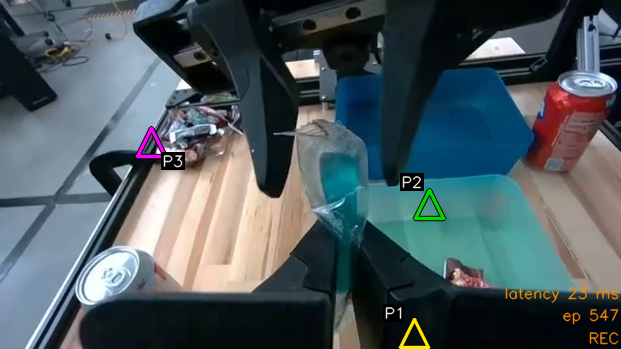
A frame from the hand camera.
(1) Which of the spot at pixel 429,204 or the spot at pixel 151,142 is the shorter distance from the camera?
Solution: The spot at pixel 429,204
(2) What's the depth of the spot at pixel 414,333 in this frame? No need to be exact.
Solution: 0.05 m
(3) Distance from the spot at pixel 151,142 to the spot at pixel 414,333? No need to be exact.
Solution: 0.61 m
